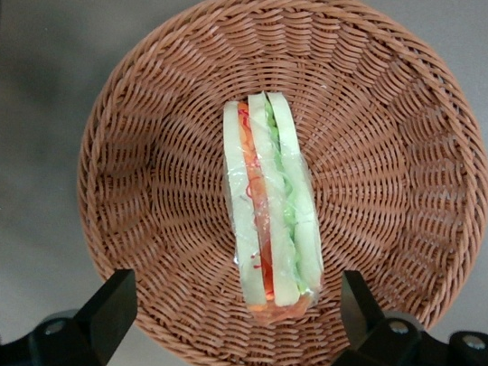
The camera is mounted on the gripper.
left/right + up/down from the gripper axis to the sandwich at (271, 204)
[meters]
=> Shift 0.015 m to the right and 0.021 m up.
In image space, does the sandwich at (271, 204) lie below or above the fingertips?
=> The sandwich at (271, 204) appears above the fingertips in the photo.
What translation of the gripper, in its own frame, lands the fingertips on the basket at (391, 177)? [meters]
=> Using the gripper's own axes, the move from the fingertips to the basket at (391, 177) is 0.112 m to the right, 0.022 m up and 0.119 m forward.
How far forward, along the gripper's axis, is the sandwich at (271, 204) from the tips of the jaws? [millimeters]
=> 46 mm from the fingertips.
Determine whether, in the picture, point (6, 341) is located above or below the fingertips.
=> Point (6, 341) appears below the fingertips in the picture.
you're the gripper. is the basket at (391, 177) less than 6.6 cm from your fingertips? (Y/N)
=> N
